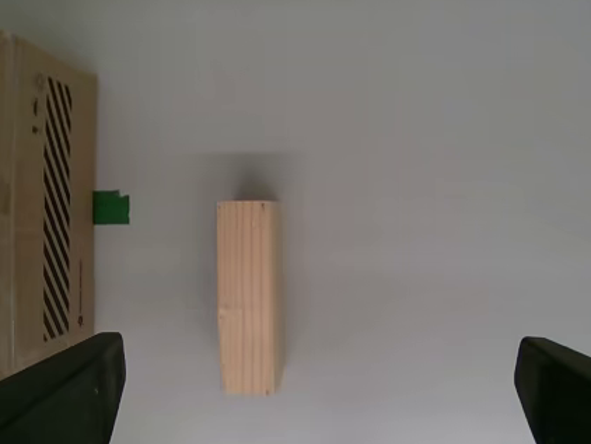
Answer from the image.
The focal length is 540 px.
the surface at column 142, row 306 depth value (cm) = 41
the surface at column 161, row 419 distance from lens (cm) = 41
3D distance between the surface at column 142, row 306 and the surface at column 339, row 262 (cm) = 15
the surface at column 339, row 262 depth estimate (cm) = 40
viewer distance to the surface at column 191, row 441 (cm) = 41
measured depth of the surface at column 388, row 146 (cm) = 40
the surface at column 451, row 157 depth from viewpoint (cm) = 39
